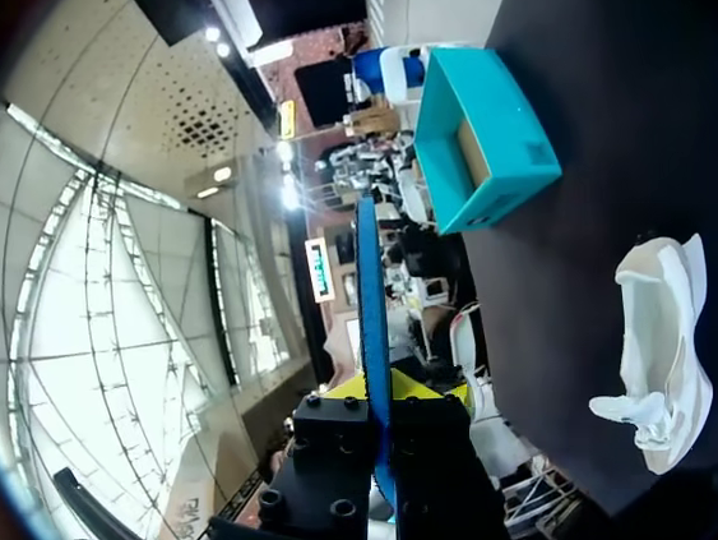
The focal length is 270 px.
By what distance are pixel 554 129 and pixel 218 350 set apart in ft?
20.712

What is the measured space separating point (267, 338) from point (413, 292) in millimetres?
5284

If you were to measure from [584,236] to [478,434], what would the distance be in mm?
842

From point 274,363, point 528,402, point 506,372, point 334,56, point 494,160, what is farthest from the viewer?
point 274,363

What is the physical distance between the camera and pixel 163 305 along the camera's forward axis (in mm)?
4083

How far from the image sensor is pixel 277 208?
6.915 meters

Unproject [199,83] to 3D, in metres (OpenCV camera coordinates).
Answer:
(-3.782, -4.225, 4.235)

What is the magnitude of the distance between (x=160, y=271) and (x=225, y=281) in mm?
1846

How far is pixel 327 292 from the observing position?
719.0cm

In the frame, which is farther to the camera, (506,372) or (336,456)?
(506,372)

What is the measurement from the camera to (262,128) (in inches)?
236.13

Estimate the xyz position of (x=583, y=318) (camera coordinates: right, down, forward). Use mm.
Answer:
(375, 82, 330)

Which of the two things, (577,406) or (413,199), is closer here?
(577,406)

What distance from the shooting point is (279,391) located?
6.167 metres

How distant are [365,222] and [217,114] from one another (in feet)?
22.824

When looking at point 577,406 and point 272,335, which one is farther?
point 272,335

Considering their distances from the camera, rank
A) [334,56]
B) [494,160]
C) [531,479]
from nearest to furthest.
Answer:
[494,160] < [531,479] < [334,56]

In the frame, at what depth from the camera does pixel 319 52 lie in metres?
4.949

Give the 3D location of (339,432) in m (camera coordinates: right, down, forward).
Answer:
(-0.007, 0.048, 0.070)

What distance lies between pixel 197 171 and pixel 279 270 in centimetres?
346.8

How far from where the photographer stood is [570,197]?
314 millimetres

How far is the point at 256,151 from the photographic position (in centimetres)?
612.1

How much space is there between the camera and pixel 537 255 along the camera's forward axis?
457 mm
